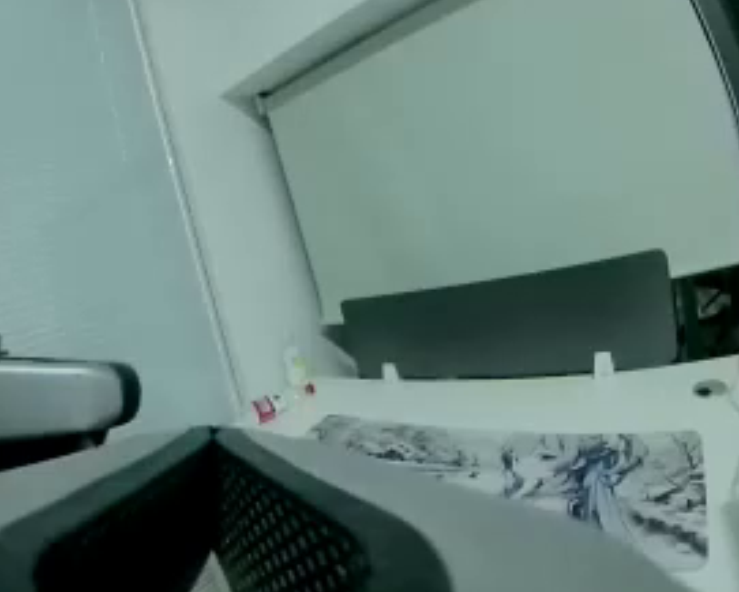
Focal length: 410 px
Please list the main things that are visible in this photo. Desk, illustrated mat, dark panel, pale blind, small bottle, red-and-white item, mesh-sided container
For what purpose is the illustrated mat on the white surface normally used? It is normally used to protect a desk and to provide a smooth surface for a mouse or keyboard.
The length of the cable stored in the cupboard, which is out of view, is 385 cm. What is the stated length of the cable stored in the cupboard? 385 cm
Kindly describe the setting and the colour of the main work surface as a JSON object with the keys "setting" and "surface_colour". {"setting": "indoor desk area", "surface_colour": "white"}
Point <579, 235> and the mat at <557, 467>: which one is nearer to the camera? mat at <557, 467>
